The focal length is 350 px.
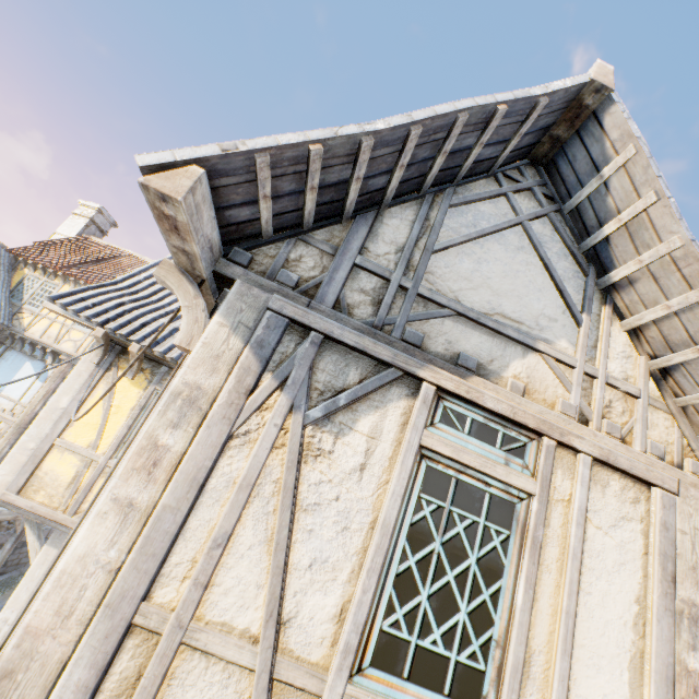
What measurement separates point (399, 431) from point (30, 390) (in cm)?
1733

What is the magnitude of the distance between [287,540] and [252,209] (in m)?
2.15

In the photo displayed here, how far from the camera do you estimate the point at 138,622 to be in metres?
1.79

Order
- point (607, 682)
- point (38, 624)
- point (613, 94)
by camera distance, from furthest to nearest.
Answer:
point (613, 94), point (607, 682), point (38, 624)

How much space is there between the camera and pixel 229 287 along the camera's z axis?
107 inches

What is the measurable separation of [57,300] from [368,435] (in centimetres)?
669

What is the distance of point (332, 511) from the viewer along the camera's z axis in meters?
2.17

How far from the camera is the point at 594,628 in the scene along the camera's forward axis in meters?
2.27

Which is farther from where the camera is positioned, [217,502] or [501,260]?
[501,260]

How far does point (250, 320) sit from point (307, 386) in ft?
2.03

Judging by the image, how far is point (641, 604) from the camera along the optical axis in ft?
7.82

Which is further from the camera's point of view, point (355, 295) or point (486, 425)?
point (355, 295)

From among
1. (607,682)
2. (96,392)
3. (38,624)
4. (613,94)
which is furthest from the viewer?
(96,392)

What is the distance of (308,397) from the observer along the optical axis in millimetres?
2371

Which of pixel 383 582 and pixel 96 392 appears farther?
pixel 96 392

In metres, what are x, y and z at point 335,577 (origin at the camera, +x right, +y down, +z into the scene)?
(-0.08, 1.34, 2.06)

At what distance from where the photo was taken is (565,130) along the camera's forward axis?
3.39m

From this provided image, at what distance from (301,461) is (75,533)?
1.38 metres

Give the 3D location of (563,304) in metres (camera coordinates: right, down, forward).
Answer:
(1.99, -0.42, 3.26)

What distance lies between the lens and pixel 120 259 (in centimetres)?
1748

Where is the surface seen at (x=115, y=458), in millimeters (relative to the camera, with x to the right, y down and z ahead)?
(-3988, 1850, 5949)

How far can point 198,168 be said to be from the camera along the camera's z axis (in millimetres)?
1921

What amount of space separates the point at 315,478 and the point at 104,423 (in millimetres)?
5598
